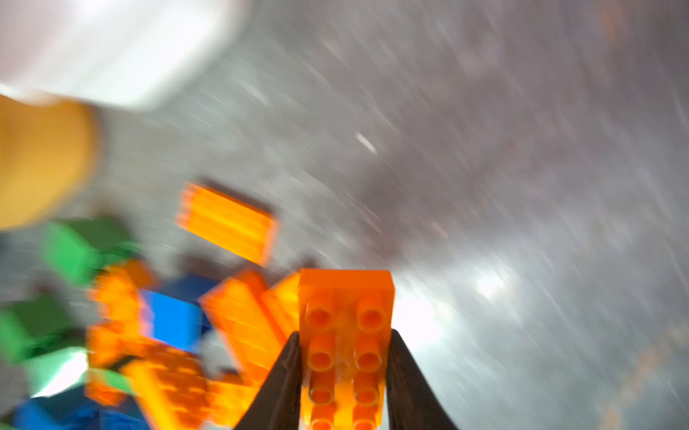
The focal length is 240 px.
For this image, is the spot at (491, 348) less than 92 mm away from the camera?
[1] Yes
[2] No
[2]
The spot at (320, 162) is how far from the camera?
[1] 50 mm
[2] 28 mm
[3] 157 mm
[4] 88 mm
[3]
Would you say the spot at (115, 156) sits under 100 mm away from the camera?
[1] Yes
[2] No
[2]
